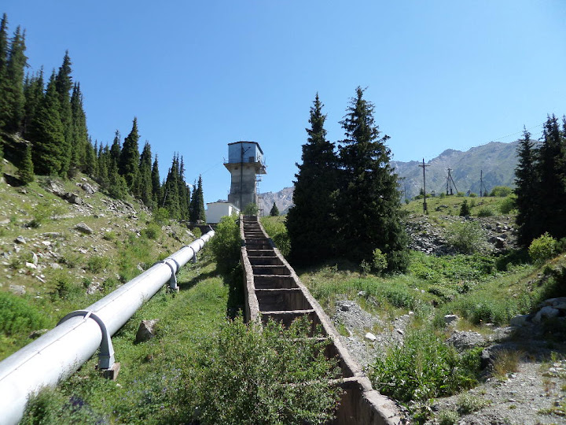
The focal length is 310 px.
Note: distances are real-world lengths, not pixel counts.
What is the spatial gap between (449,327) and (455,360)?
157 inches

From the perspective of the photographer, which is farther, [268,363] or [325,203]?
[325,203]

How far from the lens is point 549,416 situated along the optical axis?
387cm

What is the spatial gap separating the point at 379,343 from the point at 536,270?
10.4 metres

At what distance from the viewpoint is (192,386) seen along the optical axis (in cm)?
397

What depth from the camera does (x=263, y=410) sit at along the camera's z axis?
366 cm

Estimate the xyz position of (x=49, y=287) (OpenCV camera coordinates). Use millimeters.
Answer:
(-9011, 2902, 11930)

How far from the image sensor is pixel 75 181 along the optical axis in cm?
2872

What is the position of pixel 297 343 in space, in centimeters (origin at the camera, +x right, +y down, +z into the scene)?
(23, 204, 480)

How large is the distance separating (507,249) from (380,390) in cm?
2504

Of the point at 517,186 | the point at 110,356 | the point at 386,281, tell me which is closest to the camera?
the point at 110,356

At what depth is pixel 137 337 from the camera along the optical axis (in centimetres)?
928

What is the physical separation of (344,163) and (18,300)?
18.2 meters

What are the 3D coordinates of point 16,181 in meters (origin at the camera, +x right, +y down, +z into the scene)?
(-17.22, -2.01, 19.97)

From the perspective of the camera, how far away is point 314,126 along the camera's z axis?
73.7ft

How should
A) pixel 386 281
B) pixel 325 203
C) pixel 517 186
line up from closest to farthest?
1. pixel 386 281
2. pixel 325 203
3. pixel 517 186

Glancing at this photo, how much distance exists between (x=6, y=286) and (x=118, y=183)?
26.0 metres

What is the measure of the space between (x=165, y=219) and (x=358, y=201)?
22.3m

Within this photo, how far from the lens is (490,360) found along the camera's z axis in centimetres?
597

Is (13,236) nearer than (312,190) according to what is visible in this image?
Yes

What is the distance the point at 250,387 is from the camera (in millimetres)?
3838

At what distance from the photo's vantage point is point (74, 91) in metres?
49.3

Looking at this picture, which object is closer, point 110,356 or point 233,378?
point 233,378
